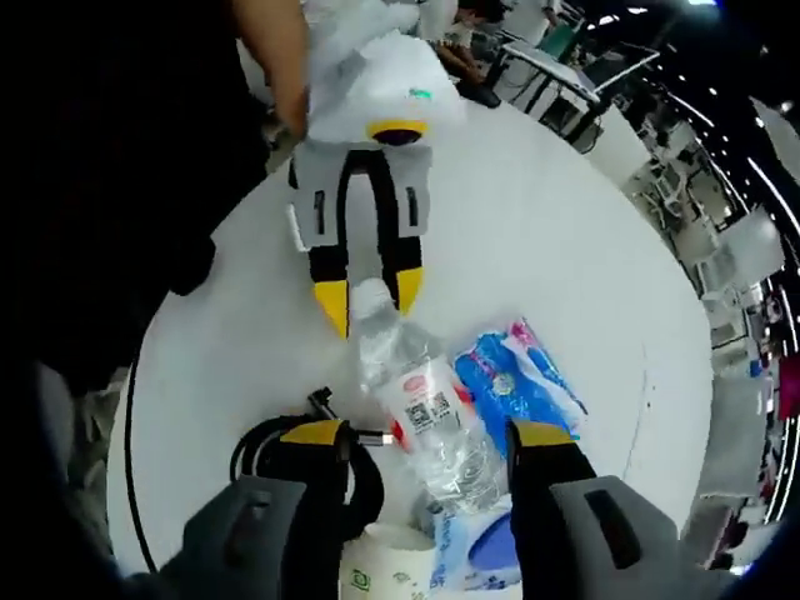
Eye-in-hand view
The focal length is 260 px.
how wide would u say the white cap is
0.03 meters.
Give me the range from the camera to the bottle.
0.15 meters.
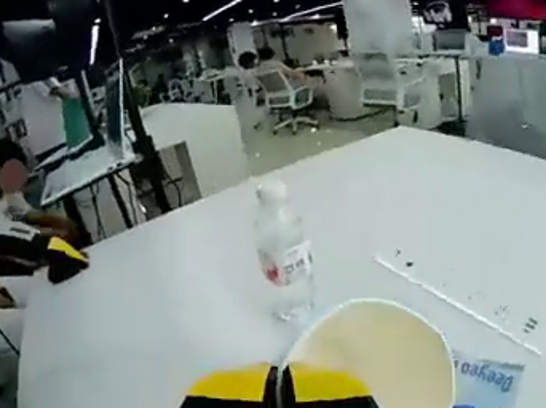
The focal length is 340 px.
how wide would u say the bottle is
0.06 meters.
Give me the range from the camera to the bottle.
0.36 meters.
